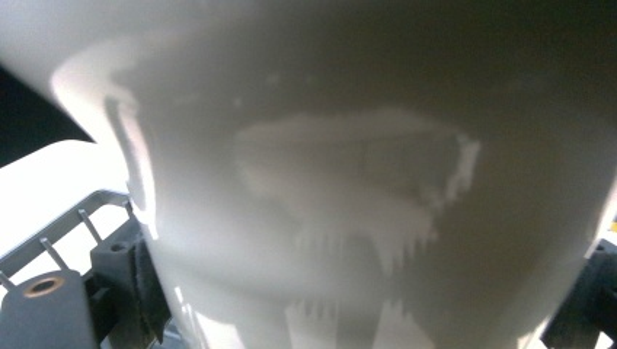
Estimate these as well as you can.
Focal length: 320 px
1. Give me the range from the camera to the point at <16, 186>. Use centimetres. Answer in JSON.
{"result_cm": 35.8}
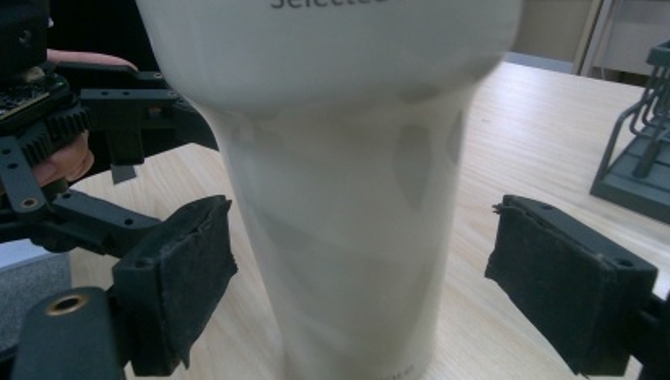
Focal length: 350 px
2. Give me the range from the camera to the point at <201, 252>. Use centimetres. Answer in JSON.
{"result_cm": 7.7}
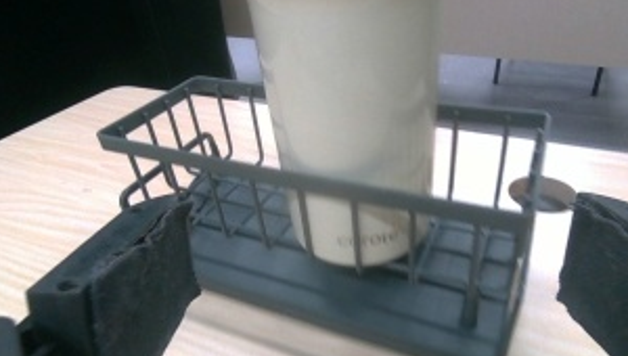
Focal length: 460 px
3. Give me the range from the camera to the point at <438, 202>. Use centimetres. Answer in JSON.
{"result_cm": 18.0}
